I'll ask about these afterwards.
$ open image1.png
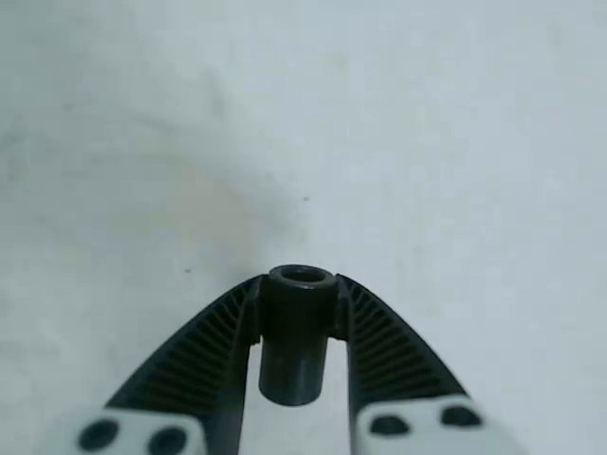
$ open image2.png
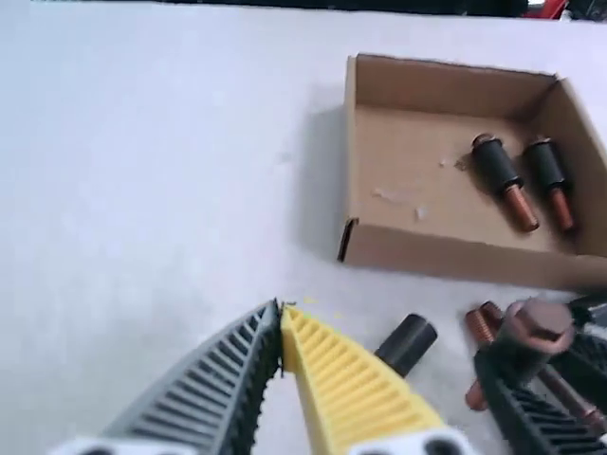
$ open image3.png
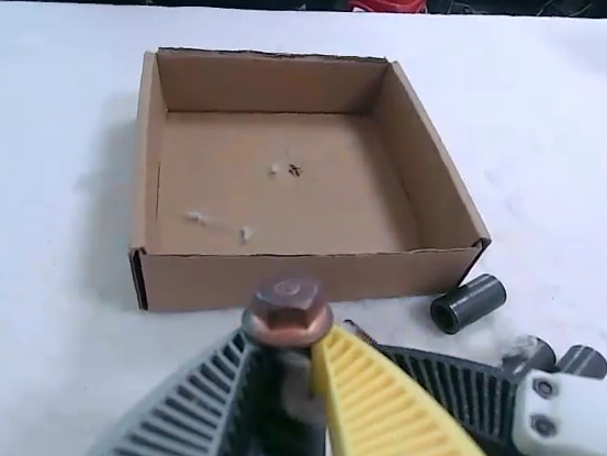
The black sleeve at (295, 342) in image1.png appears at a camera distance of 11.8 centimetres.
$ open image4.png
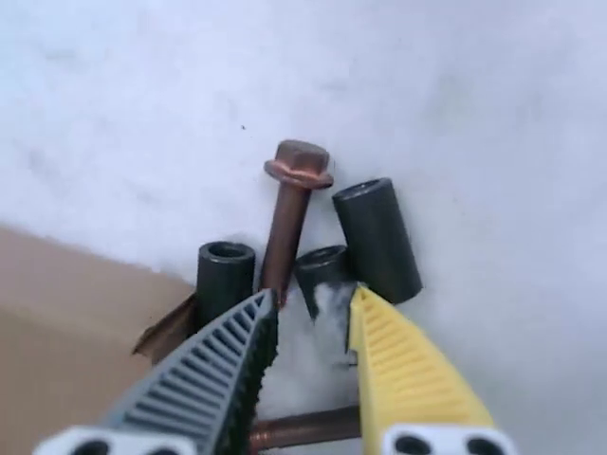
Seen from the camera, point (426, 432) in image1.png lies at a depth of 7.3 centimetres.
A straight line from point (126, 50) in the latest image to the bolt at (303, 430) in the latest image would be 14.5 centimetres long.
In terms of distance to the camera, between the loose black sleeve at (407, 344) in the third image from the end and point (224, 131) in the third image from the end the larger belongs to point (224, 131) in the third image from the end.
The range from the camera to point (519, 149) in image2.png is 31.3 centimetres.
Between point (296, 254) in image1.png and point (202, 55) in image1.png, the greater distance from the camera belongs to point (296, 254) in image1.png.
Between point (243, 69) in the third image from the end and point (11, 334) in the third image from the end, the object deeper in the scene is point (243, 69) in the third image from the end.
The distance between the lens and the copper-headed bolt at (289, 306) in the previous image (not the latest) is 10.7 centimetres.
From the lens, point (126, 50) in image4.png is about 14.5 centimetres away.
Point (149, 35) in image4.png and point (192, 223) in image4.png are 6.4 centimetres apart.
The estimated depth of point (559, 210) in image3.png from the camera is 27.6 centimetres.
